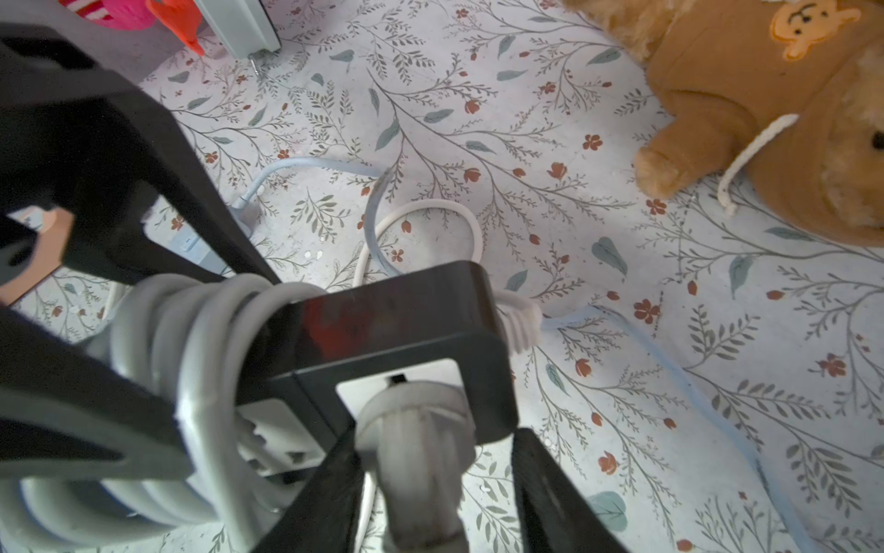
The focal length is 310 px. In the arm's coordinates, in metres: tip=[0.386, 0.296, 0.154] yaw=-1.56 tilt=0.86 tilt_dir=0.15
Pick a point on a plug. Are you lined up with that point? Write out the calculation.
Plug: at (411, 421)
Going straight down, the gripper lands at: (440, 447)
Gap right in the picture ≈ -0.003 m
Gap up in the picture ≈ 0.008 m
Picture right, in the arm's axes = (cos(yaw), sin(yaw)) = (cos(-1.56), sin(-1.56)) = (0.011, -1.000)
Picture up, in the arm's axes = (-sin(yaw), cos(yaw)) = (1.000, 0.011)
Move = gap right × picture right + gap up × picture up = -0.003 × (0.011, -1.000) + 0.008 × (1.000, 0.011) = (0.008, 0.003) m
Goal = tip + move = (0.386, 0.296) + (0.008, 0.003) = (0.394, 0.299) m
Length of the move = √(0.008² + 0.003²) = 0.009 m
Lined up (within 0.02 m)? 0.009 < 0.02, so yes
